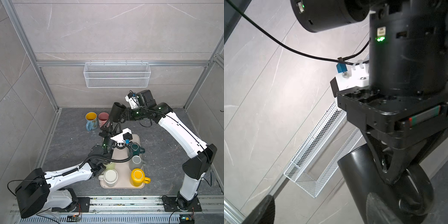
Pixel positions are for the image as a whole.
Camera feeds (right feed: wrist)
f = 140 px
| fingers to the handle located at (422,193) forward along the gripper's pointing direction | 3 centimeters |
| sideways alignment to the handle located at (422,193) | right 9 centimeters |
